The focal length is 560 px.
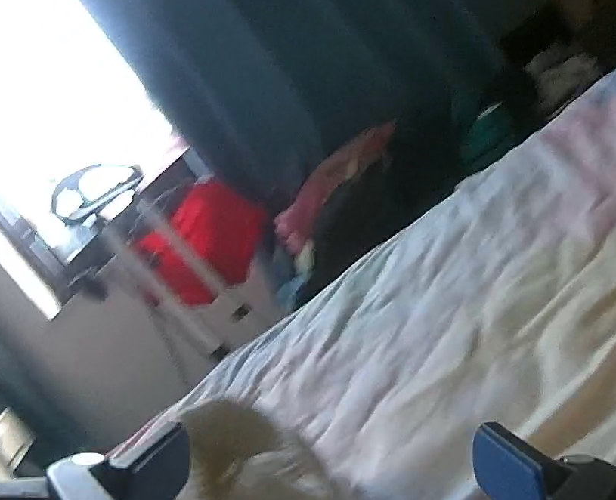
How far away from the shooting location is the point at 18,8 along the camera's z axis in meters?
1.693

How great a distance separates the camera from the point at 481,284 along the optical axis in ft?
1.487

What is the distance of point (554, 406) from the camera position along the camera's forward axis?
0.906 ft

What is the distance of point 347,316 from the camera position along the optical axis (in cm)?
59.6

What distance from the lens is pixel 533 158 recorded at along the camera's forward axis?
22.68 inches

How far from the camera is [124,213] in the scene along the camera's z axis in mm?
1416

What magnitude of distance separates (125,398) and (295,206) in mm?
1033

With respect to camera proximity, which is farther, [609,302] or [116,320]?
[116,320]

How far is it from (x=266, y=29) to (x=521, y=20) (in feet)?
2.559

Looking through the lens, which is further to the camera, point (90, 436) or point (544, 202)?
point (90, 436)

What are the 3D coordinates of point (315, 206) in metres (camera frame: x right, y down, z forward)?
(0.019, -0.113, 1.453)

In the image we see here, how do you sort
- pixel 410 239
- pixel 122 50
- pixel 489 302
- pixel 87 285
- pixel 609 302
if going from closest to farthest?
pixel 609 302
pixel 489 302
pixel 410 239
pixel 122 50
pixel 87 285

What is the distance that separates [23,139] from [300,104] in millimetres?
1047

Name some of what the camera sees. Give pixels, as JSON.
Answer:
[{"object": "white garment", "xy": [254, 495]}]

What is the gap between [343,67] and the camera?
159.4cm

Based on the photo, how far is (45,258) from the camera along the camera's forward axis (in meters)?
1.960

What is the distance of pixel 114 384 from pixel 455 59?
5.292ft

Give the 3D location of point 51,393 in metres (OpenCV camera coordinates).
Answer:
(-1.009, 0.538, 1.970)
